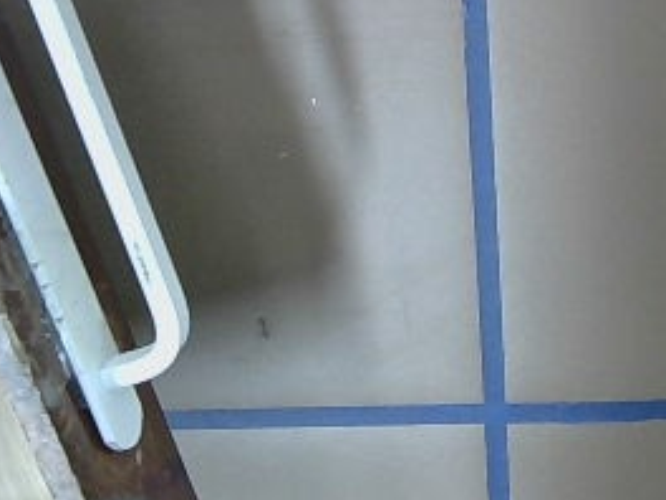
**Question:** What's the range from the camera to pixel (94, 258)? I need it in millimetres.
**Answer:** Roughly 375 millimetres.

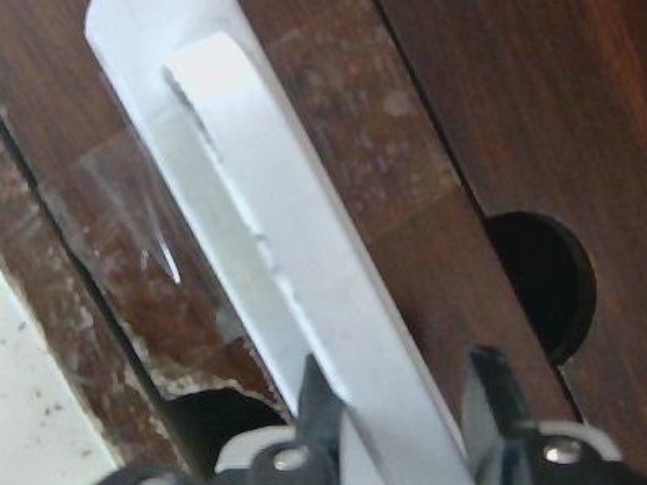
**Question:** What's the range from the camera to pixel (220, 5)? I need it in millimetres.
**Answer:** Roughly 151 millimetres.

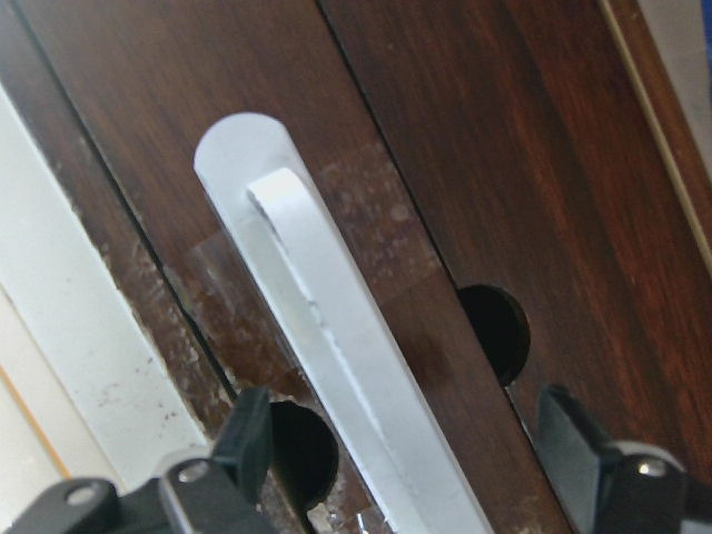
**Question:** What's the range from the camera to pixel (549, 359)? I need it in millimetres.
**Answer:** Roughly 187 millimetres.

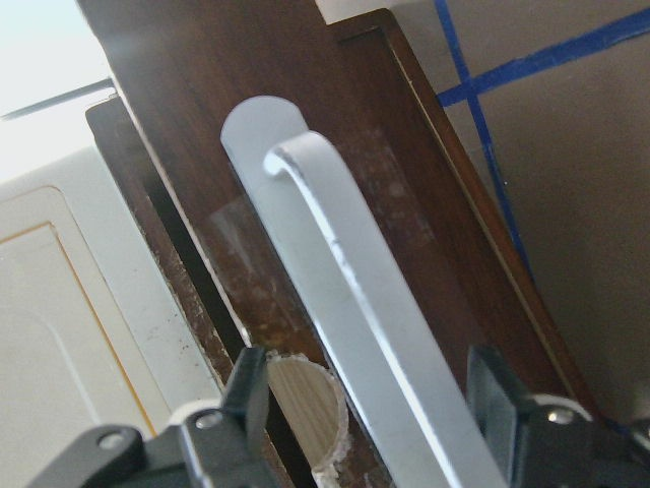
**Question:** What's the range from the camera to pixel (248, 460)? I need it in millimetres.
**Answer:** Roughly 82 millimetres.

